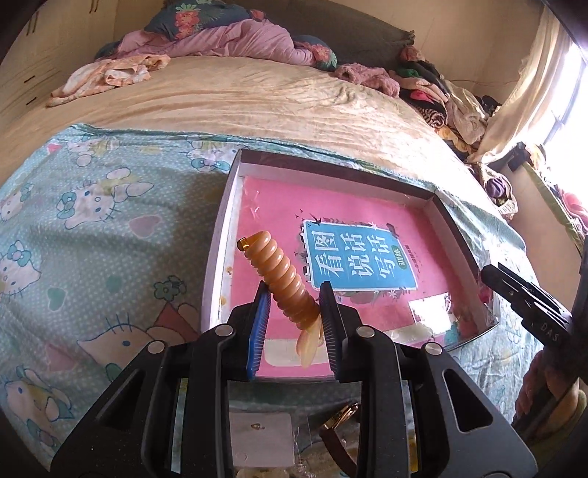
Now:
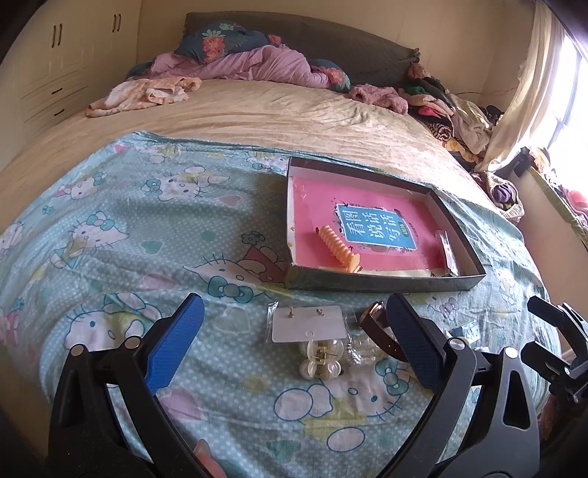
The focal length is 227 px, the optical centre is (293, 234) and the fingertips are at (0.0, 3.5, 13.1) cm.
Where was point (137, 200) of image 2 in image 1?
[46, 226]
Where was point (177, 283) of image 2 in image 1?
[76, 361]
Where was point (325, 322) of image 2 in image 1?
[265, 442]
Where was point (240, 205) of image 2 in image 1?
[156, 233]
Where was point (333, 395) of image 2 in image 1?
out of view
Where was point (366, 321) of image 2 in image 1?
[328, 434]
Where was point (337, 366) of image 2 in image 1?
out of view
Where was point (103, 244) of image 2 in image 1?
[16, 290]
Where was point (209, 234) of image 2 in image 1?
[114, 280]
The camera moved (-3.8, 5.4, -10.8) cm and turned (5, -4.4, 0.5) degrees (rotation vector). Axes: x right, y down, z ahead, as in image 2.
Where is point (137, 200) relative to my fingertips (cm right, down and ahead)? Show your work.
Same point in image 1: (46, 226)
Lens distortion: too large to triangulate
Estimated depth ≈ 26.1 cm
Right of the camera ≈ -21.9 cm
Down from the camera ≈ -4.8 cm
Offset = (right, down, depth) - fingertips = (-21.9, -4.8, 26.1) - (0.0, 3.5, 13.1) = (-21.9, -8.3, 13.0) cm
If I closed now, would that point be between the fingertips? no
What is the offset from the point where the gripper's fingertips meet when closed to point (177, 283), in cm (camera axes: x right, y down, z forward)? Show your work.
Same point in image 1: (76, 361)
Lens distortion: too large to triangulate
Estimated depth ≈ 19.4 cm
Right of the camera ≈ -11.2 cm
Down from the camera ≈ 4.7 cm
Offset = (right, down, depth) - fingertips = (-11.2, 4.7, 19.4) - (0.0, 3.5, 13.1) = (-11.2, 1.2, 6.3) cm
If I closed now, would that point be between the fingertips? no
